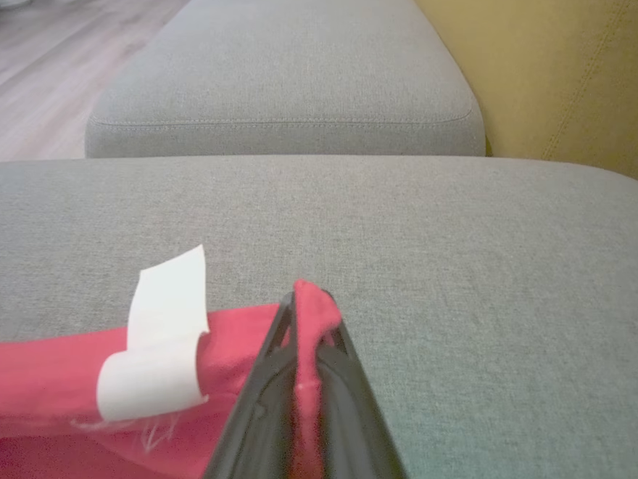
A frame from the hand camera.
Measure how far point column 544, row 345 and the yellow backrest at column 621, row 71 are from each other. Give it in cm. 34.7cm
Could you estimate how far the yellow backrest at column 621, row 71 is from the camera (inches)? 14.7in
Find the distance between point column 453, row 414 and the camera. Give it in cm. 15.6cm
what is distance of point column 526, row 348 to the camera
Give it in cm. 18.2cm
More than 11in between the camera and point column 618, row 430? nope
